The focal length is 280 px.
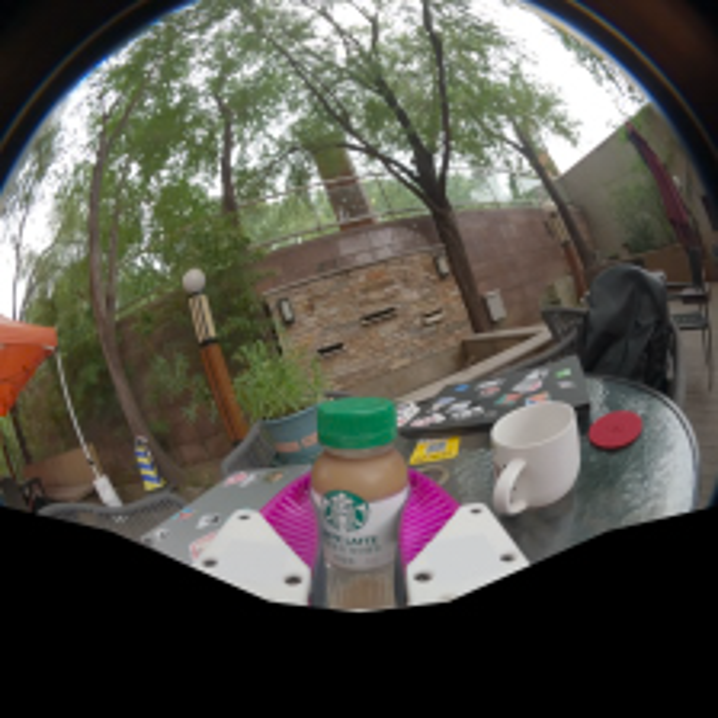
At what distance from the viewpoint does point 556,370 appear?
47.5cm

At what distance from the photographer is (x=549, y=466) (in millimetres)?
184

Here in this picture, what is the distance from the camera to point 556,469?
0.18 meters

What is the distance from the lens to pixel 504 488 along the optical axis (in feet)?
0.59

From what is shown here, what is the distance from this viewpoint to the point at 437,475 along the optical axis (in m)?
0.34
